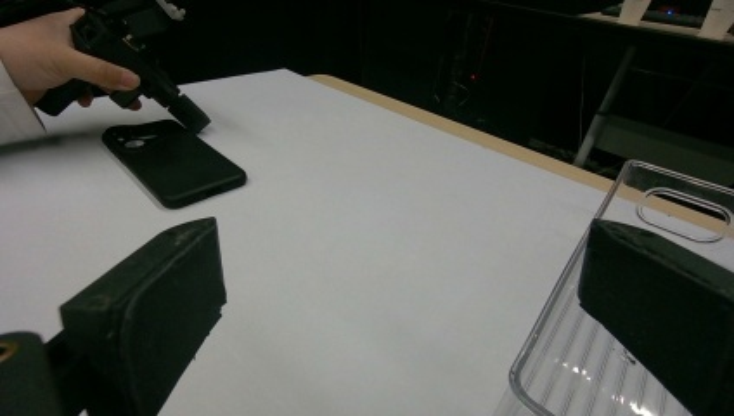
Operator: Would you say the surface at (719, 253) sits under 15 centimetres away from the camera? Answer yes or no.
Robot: no
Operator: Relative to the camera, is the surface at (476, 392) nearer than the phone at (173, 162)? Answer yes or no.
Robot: yes
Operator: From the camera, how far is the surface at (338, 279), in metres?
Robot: about 0.261 metres
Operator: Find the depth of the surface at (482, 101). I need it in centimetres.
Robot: about 201.7 centimetres
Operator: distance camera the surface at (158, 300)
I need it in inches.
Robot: about 2.4 inches
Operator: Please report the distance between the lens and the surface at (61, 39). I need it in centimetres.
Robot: about 32.6 centimetres
